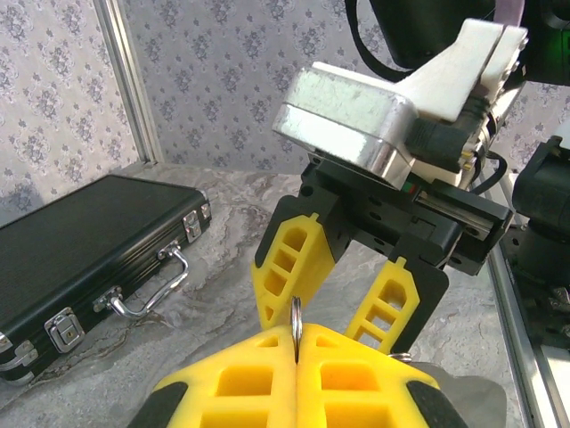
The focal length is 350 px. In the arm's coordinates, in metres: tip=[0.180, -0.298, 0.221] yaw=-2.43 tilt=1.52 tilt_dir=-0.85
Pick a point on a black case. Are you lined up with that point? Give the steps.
Black case: at (92, 242)
Where the gripper would land if lowered straight down: below the image
Error right in the image ≈ -0.242 m
Error up in the image ≈ 0.269 m
Image right, in the arm's axes = (cos(yaw), sin(yaw)) = (cos(-2.43), sin(-2.43)) = (-0.757, -0.653)
Image up, in the arm's axes = (-sin(yaw), cos(yaw)) = (0.653, -0.757)
Move = error right * image right + error up * image up = -0.242 * (-0.757, -0.653) + 0.269 * (0.653, -0.757) = (0.359, -0.046) m
New position = tip + move = (0.180, -0.298) + (0.359, -0.046) = (0.539, -0.344) m
Length of the move = sqrt(0.359^2 + (-0.046)^2) = 0.362 m
Lined up (within 0.02 m)? 0.362 >= 0.02, so no
